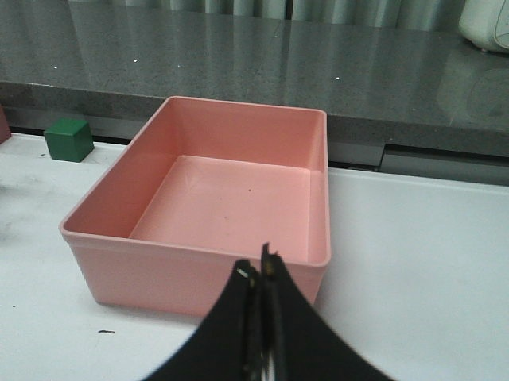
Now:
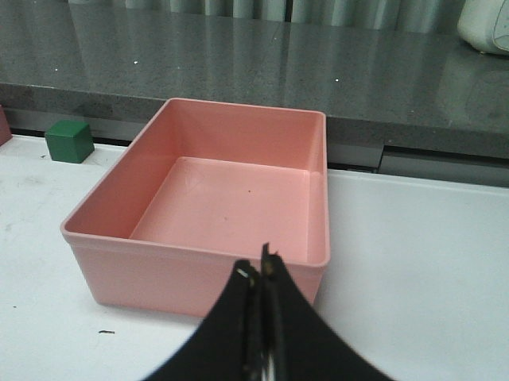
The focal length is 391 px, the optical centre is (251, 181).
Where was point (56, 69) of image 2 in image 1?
[56, 67]
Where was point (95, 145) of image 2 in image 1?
[94, 144]
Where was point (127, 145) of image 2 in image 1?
[127, 144]
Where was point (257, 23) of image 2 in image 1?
[257, 21]
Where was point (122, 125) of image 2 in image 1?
[122, 123]
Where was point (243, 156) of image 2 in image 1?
[244, 155]
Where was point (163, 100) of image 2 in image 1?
[163, 98]
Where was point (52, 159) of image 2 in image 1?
[52, 157]
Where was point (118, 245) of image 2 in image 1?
[117, 245]
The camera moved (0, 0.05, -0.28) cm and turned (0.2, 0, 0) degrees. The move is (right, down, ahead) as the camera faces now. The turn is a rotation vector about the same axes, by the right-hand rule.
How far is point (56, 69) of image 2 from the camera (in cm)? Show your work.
Match in image 1: (56, 67)
Lens distortion: small
With the camera's turn undone = (56, 67) rotated by (-0.2, 0, 0) degrees = (56, 68)
Shift in y = 68 − 69 = -1 px, too small to triangulate
Depth by eye ≈ 70.1 cm
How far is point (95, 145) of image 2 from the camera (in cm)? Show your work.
Match in image 1: (94, 144)
Lens distortion: small
With the camera's turn undone = (94, 144) rotated by (-0.2, 0, 0) degrees = (94, 145)
Shift in x = 94 − 95 = -1 px, too small to triangulate
Depth by eye ≈ 67.0 cm
